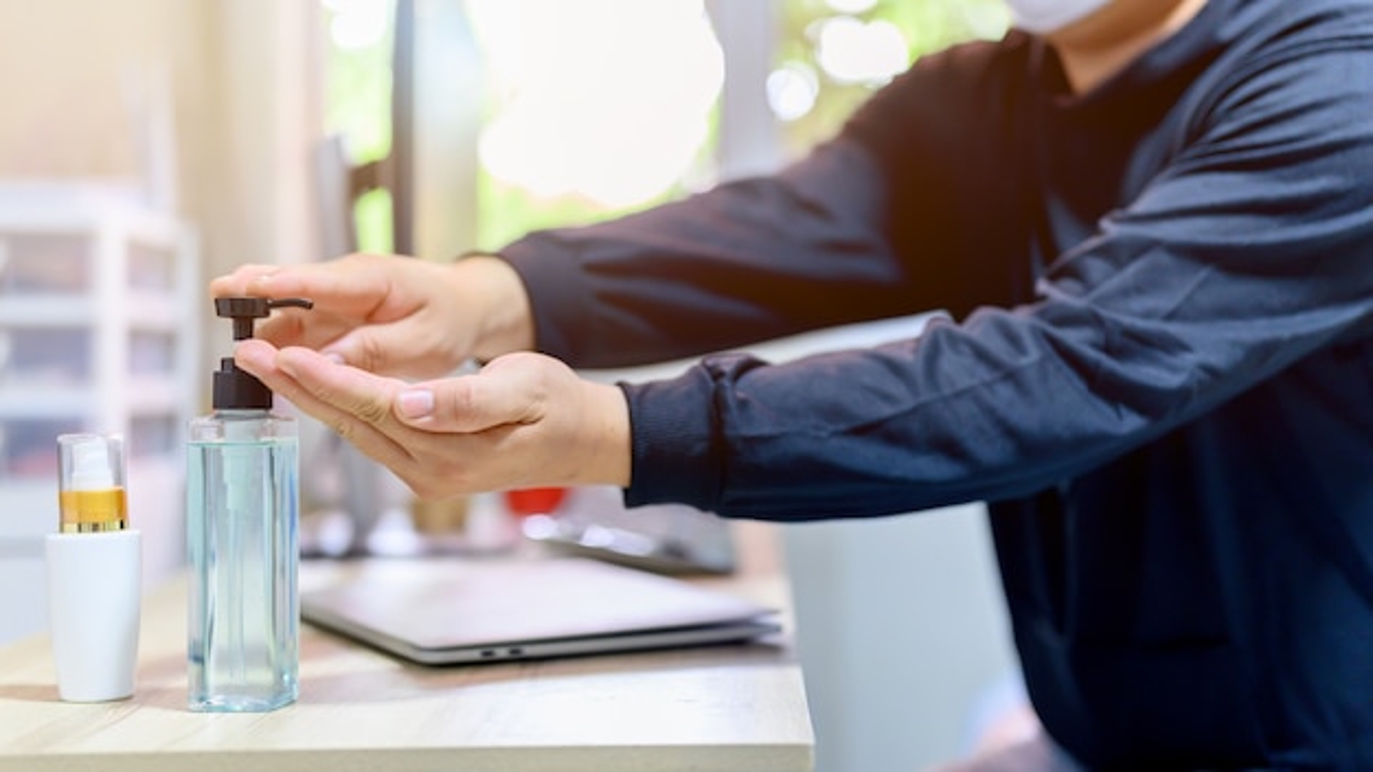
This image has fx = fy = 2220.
**distance from camera to the black pump dispenser in cm? Use a full sentence.**
The black pump dispenser sits 107.0 cm from the camera.

**Tell me the distance from the camera to the white bottle at pixel (93, 573). Measure in cm. Use a full sentence.**
The camera depth at the white bottle at pixel (93, 573) is 108.3 cm.

**I want to know how far the laptop is from the camera. Measure in cm. Use a full sentence.**
Relative to the camera, the laptop sits at a depth of 128.6 cm.

**In this photo, does the hand sanitizer bottle at pixel (244, 540) lie less than 200 cm from the point the shot was taken from? Return a boolean.**
true

**How far from the camera would you say the spot at (738, 494) is in cm? Use a full sentence.**
From the viewpoint of this photo, the spot at (738, 494) is 115.1 cm away.

**Which is at a greater distance from the camera, the spot at (623, 643) or the spot at (400, 415)? Use a full sentence.**
Between the spot at (623, 643) and the spot at (400, 415), the more distant from the lens is the spot at (623, 643).

